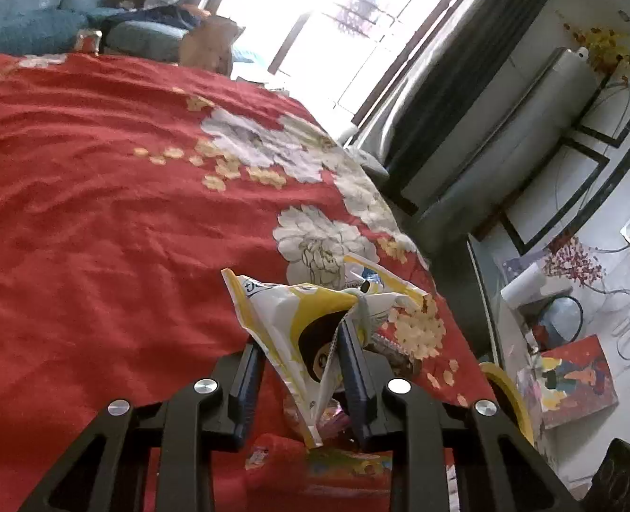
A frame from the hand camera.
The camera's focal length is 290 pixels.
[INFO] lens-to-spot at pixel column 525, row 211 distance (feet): 4.8
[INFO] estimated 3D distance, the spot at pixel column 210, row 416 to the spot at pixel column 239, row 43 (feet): 7.3
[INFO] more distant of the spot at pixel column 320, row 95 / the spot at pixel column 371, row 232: spot at pixel column 320, row 95
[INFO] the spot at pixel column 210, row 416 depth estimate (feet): 0.2
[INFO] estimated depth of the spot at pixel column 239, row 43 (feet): 5.2
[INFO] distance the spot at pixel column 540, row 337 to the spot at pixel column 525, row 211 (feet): 3.2
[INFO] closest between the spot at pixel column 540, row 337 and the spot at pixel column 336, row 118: spot at pixel column 540, row 337
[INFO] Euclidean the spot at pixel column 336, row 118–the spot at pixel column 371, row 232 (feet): 4.1
